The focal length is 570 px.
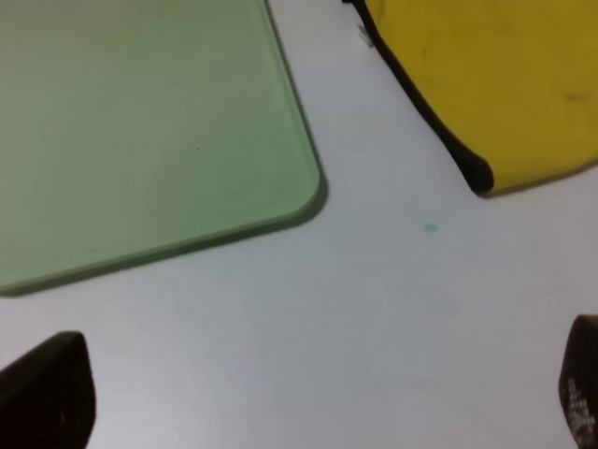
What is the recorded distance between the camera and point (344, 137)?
455 mm

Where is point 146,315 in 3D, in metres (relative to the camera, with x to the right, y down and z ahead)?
(-0.105, 0.065, 0.394)

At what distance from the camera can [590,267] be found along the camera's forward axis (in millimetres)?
382

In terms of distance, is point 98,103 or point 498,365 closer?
point 498,365

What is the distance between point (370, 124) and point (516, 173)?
0.117m

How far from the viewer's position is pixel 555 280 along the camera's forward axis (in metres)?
0.380

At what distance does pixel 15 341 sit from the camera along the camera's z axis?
0.393 m

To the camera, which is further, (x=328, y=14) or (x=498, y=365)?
(x=328, y=14)

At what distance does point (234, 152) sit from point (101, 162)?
0.107 m

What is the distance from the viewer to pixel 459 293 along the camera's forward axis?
382 millimetres

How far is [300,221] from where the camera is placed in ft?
1.377

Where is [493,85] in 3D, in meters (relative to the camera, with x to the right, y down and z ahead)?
(0.158, -0.109, 0.462)

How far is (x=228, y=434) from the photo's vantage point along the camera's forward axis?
350 millimetres

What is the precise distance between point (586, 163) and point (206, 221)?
0.281 metres

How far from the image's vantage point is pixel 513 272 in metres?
0.386

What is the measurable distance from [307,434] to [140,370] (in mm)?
117

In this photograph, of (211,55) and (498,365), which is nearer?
(498,365)

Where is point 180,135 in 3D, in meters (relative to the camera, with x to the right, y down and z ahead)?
(-0.095, -0.070, 0.464)

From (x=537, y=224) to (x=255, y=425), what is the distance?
0.235m

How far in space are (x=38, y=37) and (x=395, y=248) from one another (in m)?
0.389

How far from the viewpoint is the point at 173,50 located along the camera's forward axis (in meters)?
0.512
